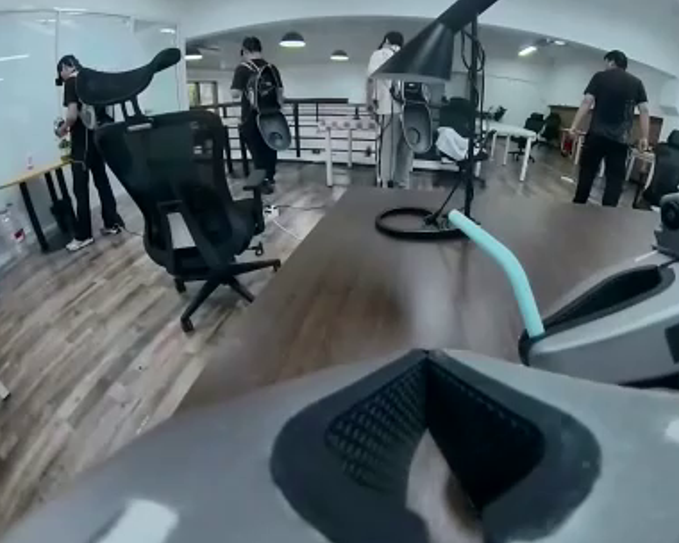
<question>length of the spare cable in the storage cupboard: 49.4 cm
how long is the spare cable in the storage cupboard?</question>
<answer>49.4 cm</answer>
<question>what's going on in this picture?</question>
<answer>a wide-angle view from a gripper over a dark wooden table shows an open office-like room with a lamp, desk chairs and several people standing around in the background.</answer>
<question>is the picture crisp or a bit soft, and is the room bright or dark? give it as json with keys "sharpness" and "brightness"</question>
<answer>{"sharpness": "a bit soft", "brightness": "bright"}</answer>
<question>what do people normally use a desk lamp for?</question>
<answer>it's for lighting up a desk or work area.</answer>
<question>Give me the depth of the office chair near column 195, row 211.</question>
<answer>42.4 inches.</answer>
